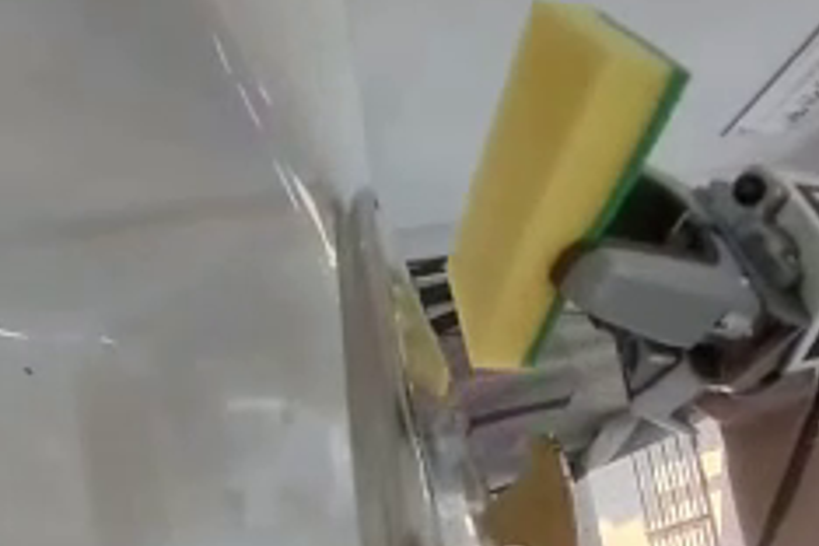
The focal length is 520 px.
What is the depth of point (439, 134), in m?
0.361
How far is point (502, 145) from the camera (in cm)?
18.6
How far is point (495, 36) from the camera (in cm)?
27.6
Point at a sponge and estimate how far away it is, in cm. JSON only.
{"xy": [586, 103], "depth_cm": 15.0}
